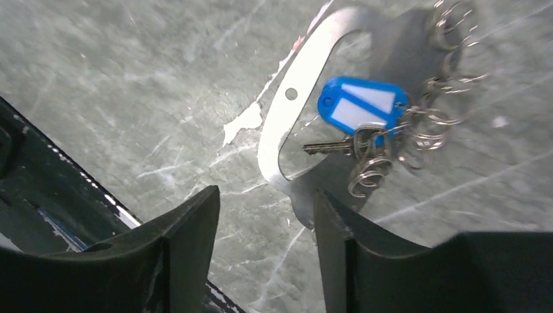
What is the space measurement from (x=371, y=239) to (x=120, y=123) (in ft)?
0.694

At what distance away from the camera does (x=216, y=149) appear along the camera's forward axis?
0.696 feet

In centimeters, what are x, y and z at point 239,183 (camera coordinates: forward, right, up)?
(21.5, -2.7, -1.9)

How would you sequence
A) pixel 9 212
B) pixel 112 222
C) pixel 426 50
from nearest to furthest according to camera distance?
pixel 426 50 → pixel 112 222 → pixel 9 212

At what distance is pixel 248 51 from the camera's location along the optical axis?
18.9 centimetres

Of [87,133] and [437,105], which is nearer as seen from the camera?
[437,105]

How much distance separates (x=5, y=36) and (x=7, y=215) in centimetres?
16.3

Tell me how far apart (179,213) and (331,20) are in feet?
0.446

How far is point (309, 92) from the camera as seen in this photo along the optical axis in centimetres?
18.6

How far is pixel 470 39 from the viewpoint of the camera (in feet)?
0.518

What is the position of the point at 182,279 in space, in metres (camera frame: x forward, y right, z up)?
(0.092, -0.029, -0.038)

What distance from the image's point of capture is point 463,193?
17.9 cm

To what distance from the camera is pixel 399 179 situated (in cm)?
18.6

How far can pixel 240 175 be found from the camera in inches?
8.37

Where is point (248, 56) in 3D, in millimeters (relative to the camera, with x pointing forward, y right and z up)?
(190, -18, 63)

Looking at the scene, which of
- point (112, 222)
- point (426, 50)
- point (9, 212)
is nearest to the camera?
point (426, 50)

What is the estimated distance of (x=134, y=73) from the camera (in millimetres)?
213

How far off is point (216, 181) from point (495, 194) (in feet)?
0.582

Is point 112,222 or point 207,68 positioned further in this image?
point 112,222

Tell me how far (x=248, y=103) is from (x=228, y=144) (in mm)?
32

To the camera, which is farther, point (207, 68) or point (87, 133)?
point (87, 133)

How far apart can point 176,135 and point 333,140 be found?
0.112m

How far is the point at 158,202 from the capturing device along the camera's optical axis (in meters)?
0.237
